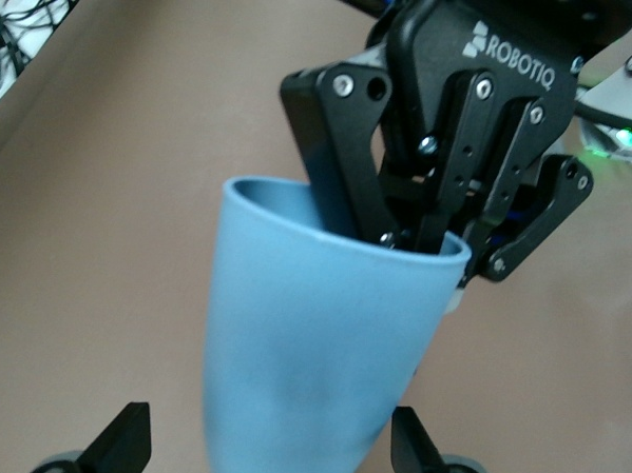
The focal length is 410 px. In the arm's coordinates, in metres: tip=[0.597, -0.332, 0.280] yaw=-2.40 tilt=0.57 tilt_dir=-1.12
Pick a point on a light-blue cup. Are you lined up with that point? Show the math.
Light-blue cup: at (323, 318)
Going straight down, the gripper lands at: (272, 411)
Gap right in the picture ≈ 0.008 m
Gap up in the picture ≈ 0.020 m
Picture right, in the arm's axes = (cos(yaw), sin(yaw)) = (cos(-2.40), sin(-2.40)) = (-0.737, -0.675)
Picture up, in the arm's axes = (-sin(yaw), cos(yaw)) = (0.675, -0.737)
Move = gap right · picture right + gap up · picture up = 0.008 · (-0.737, -0.675) + 0.020 · (0.675, -0.737) = (0.008, -0.020) m
New position = tip + move = (0.597, -0.332) + (0.008, -0.020) = (0.605, -0.352) m
Distance to move = √(0.008² + (-0.020)²) = 0.022 m
Lined up (within 0.02 m)? 0.022 ≥ 0.02, so no
